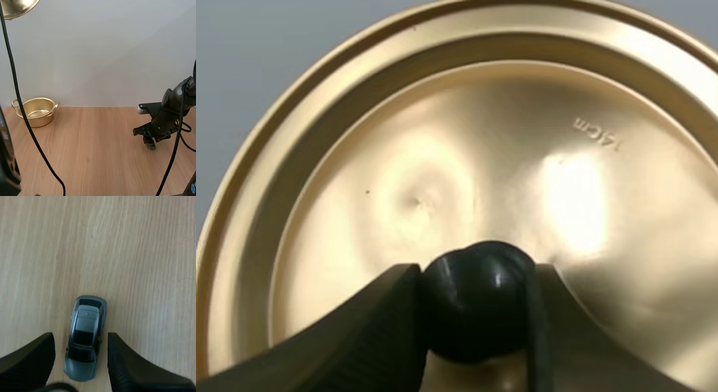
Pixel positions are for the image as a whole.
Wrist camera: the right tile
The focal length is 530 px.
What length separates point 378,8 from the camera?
323mm

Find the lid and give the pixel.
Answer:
(643, 196)

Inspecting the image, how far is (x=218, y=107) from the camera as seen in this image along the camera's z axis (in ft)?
1.23

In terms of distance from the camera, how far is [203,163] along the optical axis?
40.5cm

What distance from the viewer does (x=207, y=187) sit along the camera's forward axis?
417 mm

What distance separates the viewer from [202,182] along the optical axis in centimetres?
41.6

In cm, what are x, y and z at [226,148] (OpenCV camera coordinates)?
(-16.0, -3.5, 39.3)

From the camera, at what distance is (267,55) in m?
0.35

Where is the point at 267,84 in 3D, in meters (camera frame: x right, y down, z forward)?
(-0.123, -0.073, 0.357)

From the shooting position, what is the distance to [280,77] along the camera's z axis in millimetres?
353

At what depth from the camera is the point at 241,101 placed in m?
0.37
